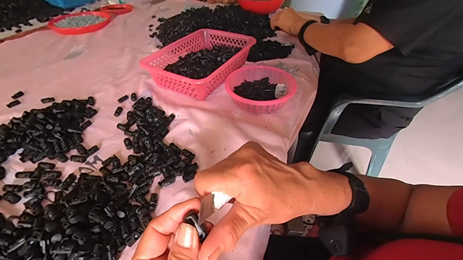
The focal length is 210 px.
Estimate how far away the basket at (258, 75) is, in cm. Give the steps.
Edges: (224, 87), (297, 87)
True size ≈ 18.3 cm
Size in pixels = 297 - 224 = 73 px
Depth = focal length × true size / size in pixels = 210 × 18.3 / 73 = 52.6 cm
